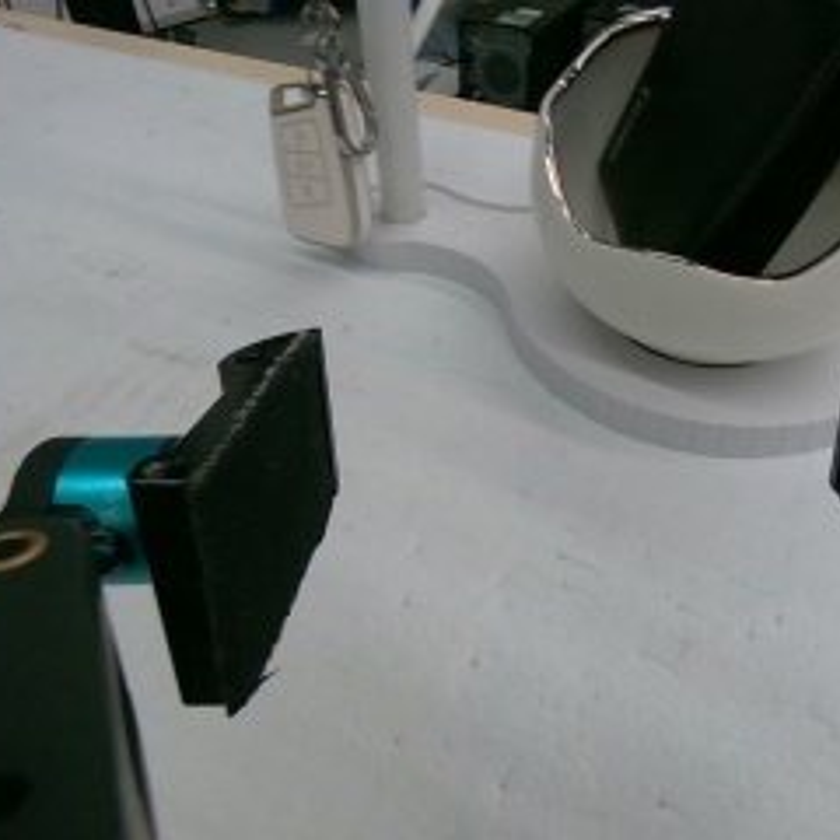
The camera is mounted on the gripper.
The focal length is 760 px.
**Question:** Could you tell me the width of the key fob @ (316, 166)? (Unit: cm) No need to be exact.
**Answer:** roughly 3 cm

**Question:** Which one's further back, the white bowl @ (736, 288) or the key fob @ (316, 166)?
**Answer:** Looks like the key fob.

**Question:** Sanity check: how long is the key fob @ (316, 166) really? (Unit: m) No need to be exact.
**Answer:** Maybe 0.06 m.

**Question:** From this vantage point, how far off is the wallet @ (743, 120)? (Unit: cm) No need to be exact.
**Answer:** Somewhere near 22 cm.

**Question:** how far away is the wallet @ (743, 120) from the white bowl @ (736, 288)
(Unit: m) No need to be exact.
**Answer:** About 0.05 m apart.

